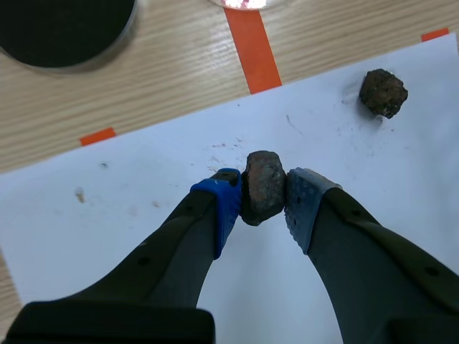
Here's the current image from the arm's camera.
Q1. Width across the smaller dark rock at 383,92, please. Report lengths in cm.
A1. 2.6 cm

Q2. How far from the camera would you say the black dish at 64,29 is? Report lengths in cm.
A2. 14.8 cm

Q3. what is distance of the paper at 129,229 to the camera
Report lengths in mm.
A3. 161 mm

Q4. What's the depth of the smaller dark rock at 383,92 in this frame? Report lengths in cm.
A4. 15.8 cm

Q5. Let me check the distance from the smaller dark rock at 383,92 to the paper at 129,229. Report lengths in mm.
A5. 164 mm

